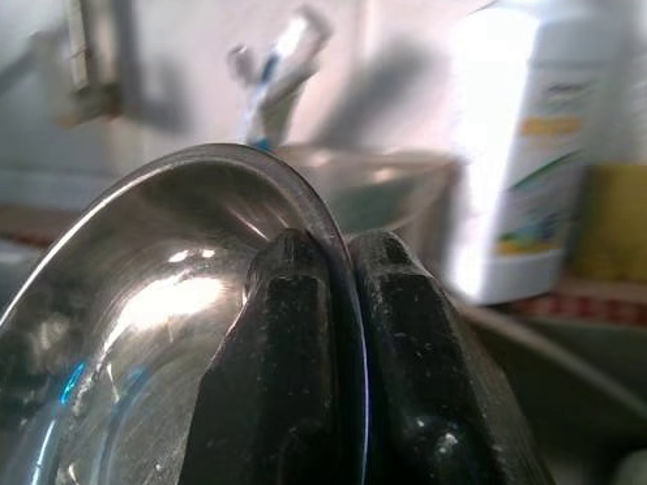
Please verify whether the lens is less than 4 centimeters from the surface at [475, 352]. nope
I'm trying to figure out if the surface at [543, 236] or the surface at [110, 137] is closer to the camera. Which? Looks like the surface at [543, 236].
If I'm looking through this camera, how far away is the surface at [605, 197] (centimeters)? Its depth is about 40.0 centimeters.
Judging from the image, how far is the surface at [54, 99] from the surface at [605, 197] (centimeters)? Estimated: 42.2 centimeters.
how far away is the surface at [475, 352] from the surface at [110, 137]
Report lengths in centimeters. That's roughly 46.3 centimeters.
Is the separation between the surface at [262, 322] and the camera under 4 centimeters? nope
